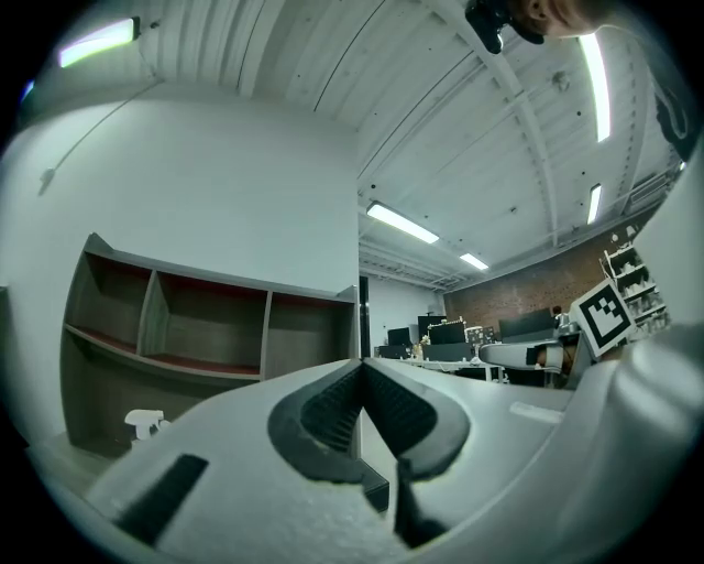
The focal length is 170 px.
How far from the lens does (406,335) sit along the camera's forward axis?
110.60 inches

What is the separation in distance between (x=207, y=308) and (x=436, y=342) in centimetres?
255.4

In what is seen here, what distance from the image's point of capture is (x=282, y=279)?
0.53 metres

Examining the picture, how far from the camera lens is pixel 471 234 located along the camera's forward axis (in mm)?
2596

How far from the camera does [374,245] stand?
2.80 metres

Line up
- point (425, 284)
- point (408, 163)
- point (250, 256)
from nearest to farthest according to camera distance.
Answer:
point (250, 256) → point (408, 163) → point (425, 284)

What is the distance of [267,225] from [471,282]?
5251 mm

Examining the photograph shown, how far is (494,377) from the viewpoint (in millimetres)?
1464

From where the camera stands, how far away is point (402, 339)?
9.423 feet

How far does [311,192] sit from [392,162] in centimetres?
130.1

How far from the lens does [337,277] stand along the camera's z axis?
644 millimetres

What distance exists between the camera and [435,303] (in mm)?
4794

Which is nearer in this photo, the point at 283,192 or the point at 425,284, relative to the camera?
the point at 283,192

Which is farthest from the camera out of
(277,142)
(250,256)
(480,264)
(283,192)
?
(480,264)

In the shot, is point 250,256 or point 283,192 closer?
point 250,256

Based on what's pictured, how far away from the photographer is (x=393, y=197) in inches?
77.33

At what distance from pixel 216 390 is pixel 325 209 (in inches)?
30.58

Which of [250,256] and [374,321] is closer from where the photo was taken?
[250,256]

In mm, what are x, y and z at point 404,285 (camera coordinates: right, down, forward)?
(1368, 104, 4390)

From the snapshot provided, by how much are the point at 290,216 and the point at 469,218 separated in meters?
2.75

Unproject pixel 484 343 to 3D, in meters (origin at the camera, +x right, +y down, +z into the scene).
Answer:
(1.655, 0.775, 1.715)

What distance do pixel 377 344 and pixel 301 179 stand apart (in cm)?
342.0

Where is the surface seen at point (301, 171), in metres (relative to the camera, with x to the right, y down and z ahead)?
(-0.257, -0.550, 0.716)
